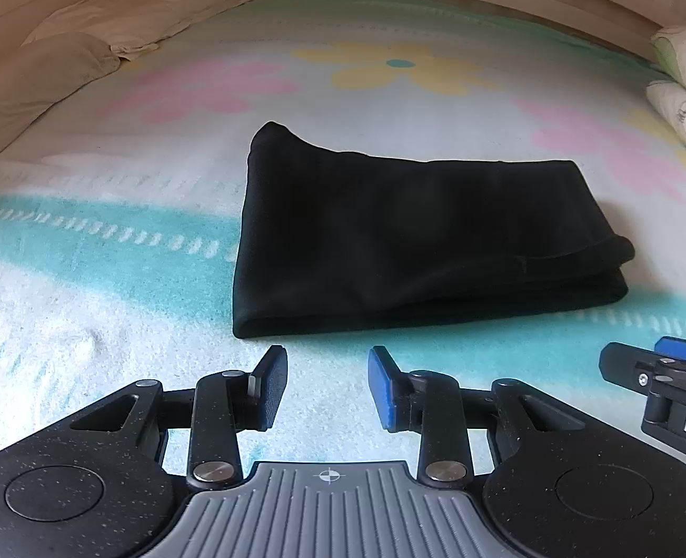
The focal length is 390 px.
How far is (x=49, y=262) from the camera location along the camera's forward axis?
11.53 inches

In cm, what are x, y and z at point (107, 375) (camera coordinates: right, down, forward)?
(-16.3, 6.7, 23.1)

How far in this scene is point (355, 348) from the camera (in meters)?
0.261

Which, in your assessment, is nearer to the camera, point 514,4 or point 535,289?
point 535,289

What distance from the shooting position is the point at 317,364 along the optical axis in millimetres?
252

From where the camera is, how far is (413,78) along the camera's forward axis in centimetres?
56.3

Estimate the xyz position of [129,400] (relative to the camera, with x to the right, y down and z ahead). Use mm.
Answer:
(-55, 31, 87)

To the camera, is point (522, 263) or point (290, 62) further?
point (290, 62)

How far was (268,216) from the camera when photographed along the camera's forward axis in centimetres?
29.9

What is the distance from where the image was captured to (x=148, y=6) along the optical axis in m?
0.698

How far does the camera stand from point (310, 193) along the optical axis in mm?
322

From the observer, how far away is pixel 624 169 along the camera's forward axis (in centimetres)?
44.3

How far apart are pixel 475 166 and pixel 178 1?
2.936 ft

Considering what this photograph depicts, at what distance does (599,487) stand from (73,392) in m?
0.291

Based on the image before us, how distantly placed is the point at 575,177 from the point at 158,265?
0.402m

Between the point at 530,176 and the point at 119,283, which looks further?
the point at 530,176

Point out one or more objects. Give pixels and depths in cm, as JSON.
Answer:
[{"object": "flowered blanket", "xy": [121, 251], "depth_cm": 30.5}, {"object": "black pants", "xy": [416, 235], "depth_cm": 29.2}]

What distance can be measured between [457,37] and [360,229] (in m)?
0.722
